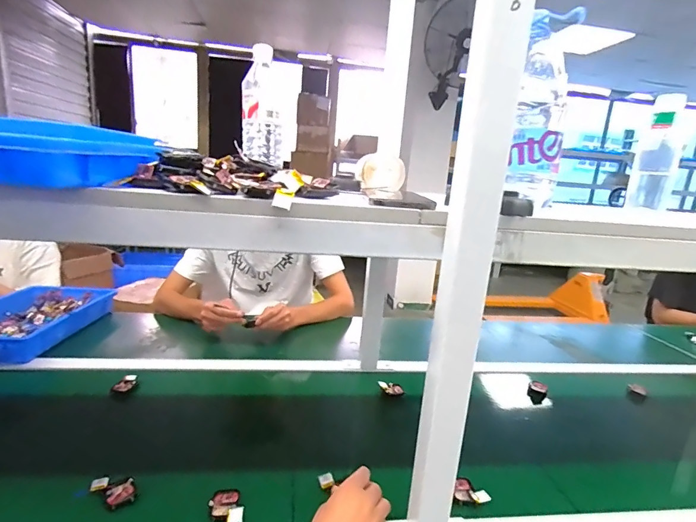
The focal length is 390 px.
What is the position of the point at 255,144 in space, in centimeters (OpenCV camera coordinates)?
(-15.1, -19.0, 63.1)

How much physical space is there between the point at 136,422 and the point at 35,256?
75.5 centimetres

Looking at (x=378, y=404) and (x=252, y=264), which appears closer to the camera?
(x=378, y=404)

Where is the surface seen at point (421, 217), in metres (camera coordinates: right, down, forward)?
(0.080, -0.047, 0.420)

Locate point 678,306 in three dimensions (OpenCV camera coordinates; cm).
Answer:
(122.5, 17.1, 143.4)

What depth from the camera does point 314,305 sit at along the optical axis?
1.101 meters

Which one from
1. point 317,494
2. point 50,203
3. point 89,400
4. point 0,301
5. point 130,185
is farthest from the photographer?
point 0,301

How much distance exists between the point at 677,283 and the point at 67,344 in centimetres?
196.8

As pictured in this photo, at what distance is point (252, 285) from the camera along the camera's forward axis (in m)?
1.204

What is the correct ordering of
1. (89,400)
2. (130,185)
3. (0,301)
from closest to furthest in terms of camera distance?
1. (130,185)
2. (89,400)
3. (0,301)

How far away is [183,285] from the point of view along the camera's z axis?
3.825 feet

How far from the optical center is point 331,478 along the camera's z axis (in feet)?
1.817

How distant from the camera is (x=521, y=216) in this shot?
0.431 meters

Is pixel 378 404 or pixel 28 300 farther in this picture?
pixel 28 300

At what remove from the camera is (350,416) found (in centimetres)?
79.7

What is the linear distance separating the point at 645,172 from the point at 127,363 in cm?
108.0

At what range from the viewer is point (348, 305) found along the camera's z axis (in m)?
1.188

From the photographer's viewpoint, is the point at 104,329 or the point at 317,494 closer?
the point at 317,494

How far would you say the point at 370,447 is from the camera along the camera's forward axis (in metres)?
0.793

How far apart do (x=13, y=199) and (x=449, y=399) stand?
1.559 ft

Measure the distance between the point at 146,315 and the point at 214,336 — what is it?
0.824 feet

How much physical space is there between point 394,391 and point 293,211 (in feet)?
1.771

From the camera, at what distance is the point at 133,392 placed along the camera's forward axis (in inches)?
29.54
